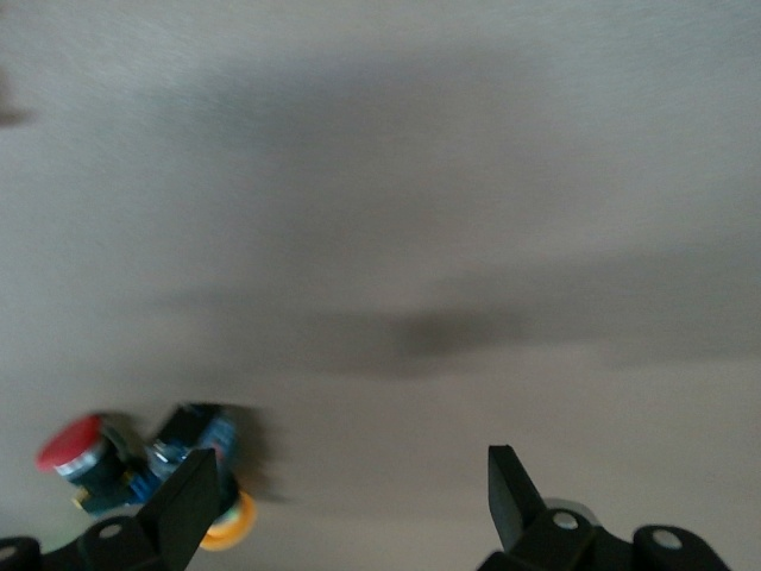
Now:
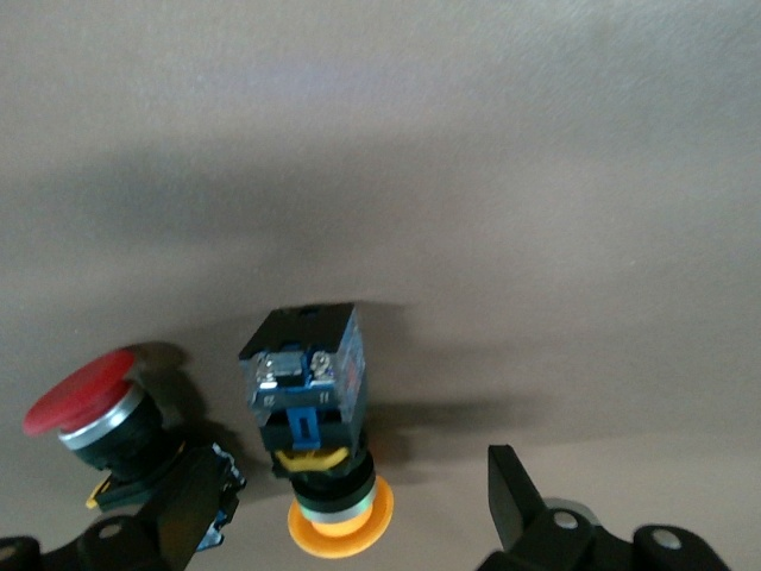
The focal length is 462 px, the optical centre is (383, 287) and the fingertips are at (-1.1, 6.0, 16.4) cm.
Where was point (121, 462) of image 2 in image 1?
[93, 482]
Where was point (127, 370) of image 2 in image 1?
[96, 430]
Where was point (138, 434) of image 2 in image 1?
[102, 467]
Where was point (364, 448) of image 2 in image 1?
[233, 479]
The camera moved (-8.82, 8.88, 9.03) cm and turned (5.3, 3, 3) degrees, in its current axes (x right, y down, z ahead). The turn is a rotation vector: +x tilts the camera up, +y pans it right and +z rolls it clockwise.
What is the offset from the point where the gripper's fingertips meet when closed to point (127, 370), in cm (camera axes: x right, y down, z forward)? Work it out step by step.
Match in image 1: (96, 430)
Lens distortion: small
With the camera's turn undone = (96, 430) rotated by (-5.3, -3, -3) degrees = (60, 501)
Shift in y = 501 - 370 = 131 px
Pixels from centre = 501 - 287 = 214 px
Depth = (focal length · move down - pixels from centre · move ahead) / shift = (462 · 8.88 - 214 · 9.03) / 131 = (4102.56 - 1932.42) / 131 = 2170.14 / 131 = 16.6 cm
Right of the camera = (x - centre x) · depth / focal length = (127 - 383) · 16.6 / 462 = -9.2 cm
Down from the camera = (y - centre y) · depth / focal length = (370 - 287) · 16.6 / 462 = 3.0 cm
Offset = (right, down, depth) - fingertips = (-9.2, 3.0, 16.6) - (-1.1, 6.0, 16.4) = (-8.1, -3.0, 0.2) cm
Between the fingers? no
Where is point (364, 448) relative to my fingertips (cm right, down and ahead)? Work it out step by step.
Match in image 1: (233, 479)
Lens distortion: small
With the camera's turn undone = (233, 479) rotated by (-5.3, -3, -3) degrees = (210, 544)
Shift in x = 210 - 364 = -154 px
Pixels from centre = 210 - 383 = -173 px
Depth = (focal length · move right - pixels from centre · move ahead) / shift = (462 · (-8.82) - (-173) · 9.03) / (-154) = (-4074.84 - (-1562.19)) / (-154) = -2512.65 / (-154) = 16.3 cm
Right of the camera = (x - centre x) · depth / focal length = (364 - 383) · 16.3 / 462 = -0.7 cm
Down from the camera = (y - centre y) · depth / focal length = (448 - 287) · 16.3 / 462 = 5.7 cm
Offset = (right, down, depth) - fingertips = (-0.7, 5.7, 16.3) - (-1.1, 6.0, 16.4) = (0.4, -0.3, -0.1) cm
Between the fingers? yes
